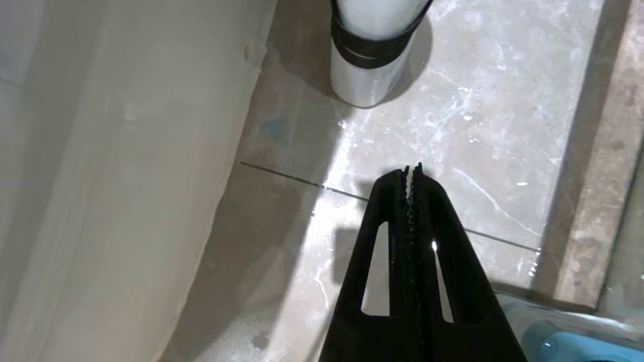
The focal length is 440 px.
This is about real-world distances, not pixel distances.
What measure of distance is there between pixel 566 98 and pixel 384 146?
0.607ft

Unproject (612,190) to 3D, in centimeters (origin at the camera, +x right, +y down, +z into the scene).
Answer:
(26.3, 0.8, 38.1)

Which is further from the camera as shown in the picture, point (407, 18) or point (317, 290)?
point (317, 290)

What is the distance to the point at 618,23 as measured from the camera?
411mm

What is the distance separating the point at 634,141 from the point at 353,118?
26.3 centimetres

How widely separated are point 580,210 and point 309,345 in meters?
0.279

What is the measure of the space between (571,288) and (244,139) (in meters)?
0.326

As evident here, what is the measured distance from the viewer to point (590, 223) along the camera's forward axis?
1.237ft

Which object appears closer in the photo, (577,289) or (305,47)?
(577,289)

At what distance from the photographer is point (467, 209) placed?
0.412 m

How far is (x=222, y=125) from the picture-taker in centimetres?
39.8

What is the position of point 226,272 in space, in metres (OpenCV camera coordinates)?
(-0.088, 0.086, 0.420)

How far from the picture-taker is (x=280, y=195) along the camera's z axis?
1.391 ft

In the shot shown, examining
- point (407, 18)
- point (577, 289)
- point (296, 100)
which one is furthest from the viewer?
point (296, 100)

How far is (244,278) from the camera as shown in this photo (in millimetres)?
419

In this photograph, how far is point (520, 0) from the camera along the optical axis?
0.431m

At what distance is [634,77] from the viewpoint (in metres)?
0.401
